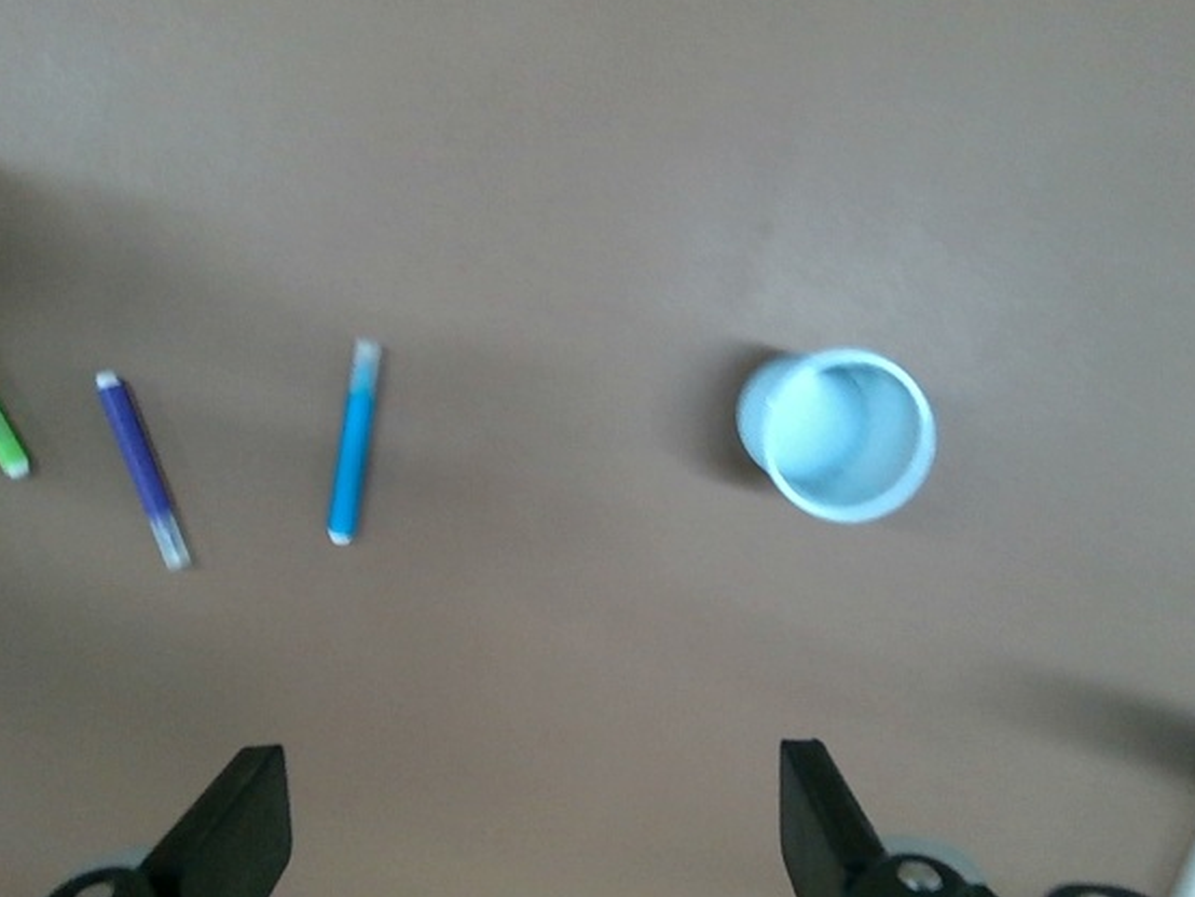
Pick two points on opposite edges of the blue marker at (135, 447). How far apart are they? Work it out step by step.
Actual span ≈ 13.8 cm
Edges: (105, 370), (182, 567)
Span in the image = sqrt((182 - 105)^2 + (567 - 370)^2) = 212 px
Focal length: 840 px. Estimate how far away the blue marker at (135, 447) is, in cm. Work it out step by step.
Distance = focal length * actual span / span in the image = 840 * 13.8 / 212 = 54.7 cm
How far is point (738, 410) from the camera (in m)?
0.534
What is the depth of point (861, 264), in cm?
51.6
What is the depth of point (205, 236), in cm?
52.8
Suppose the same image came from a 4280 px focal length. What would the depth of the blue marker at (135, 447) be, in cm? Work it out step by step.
Distance = focal length * actual span / span in the image = 4280 * 13.8 / 212 = 278.6 cm
